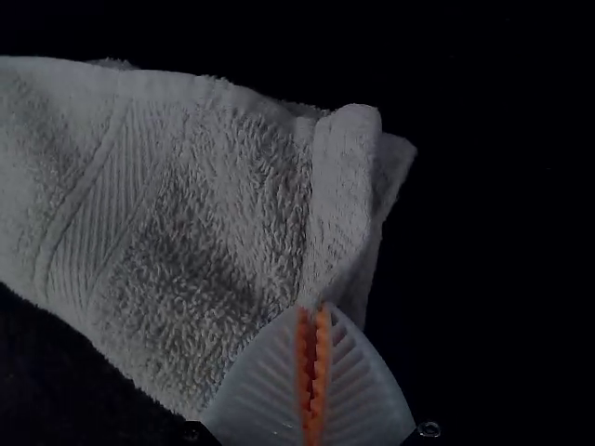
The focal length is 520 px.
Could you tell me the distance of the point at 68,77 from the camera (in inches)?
6.43

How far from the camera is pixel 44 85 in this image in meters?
0.164

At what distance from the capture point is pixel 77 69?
0.163 meters

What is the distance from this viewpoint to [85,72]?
0.162 meters

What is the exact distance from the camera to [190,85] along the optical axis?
0.152 metres

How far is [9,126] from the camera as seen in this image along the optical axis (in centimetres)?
15.9
